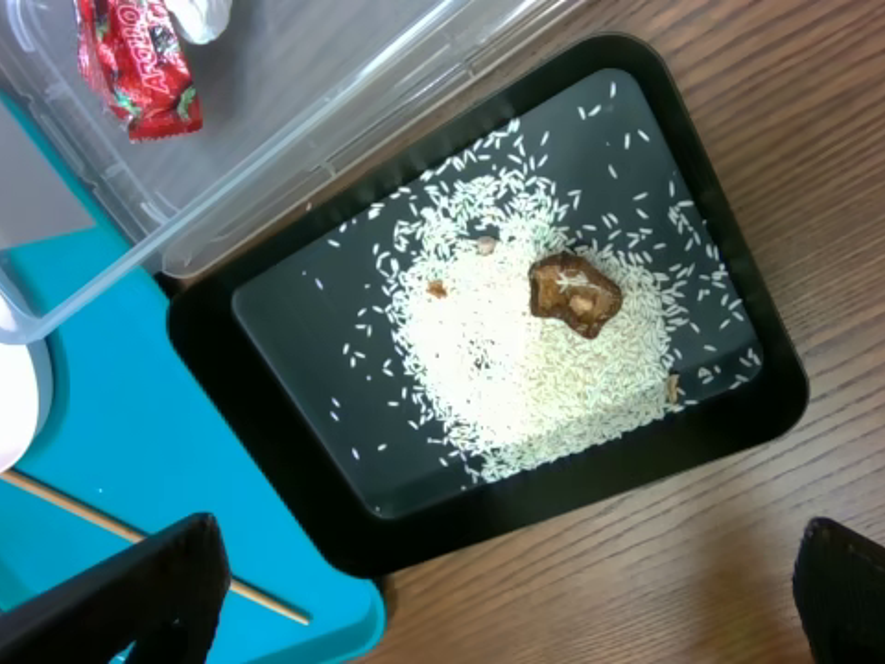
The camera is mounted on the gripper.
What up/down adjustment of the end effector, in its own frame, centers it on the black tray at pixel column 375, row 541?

down by 19.3 cm

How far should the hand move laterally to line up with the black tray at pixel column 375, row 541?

left by 8.0 cm

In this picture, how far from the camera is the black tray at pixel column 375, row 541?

35.8 cm

